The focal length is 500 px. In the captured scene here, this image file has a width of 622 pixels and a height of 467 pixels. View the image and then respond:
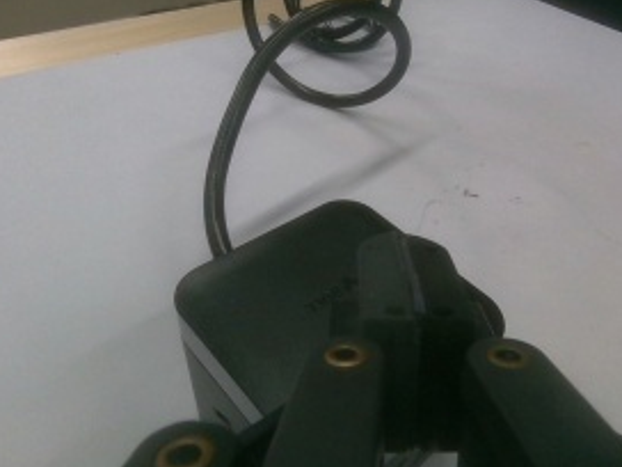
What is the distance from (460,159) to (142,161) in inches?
6.32

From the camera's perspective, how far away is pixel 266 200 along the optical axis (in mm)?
226

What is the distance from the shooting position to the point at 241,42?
34.5 centimetres

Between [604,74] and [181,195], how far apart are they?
328 millimetres

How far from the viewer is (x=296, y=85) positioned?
0.291 m

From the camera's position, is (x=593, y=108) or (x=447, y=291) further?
(x=593, y=108)

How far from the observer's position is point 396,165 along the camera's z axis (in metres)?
0.253

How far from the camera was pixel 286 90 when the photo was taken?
0.302 m

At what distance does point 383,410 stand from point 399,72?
0.218m

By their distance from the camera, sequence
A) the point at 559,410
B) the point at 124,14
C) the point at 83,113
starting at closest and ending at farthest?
1. the point at 559,410
2. the point at 83,113
3. the point at 124,14

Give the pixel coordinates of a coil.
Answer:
(328, 35)

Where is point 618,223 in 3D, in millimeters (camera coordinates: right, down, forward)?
(152, -5, 233)

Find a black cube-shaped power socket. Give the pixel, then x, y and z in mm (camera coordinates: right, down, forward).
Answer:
(259, 301), at (-11, 15, 110)

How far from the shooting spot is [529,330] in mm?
181

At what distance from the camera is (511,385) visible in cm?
6.3

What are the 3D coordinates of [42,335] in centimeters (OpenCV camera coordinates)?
(-8.8, 3.4, 16.9)

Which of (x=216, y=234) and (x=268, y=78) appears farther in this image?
(x=268, y=78)

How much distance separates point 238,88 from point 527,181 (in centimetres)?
15.6

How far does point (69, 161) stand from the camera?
0.774ft
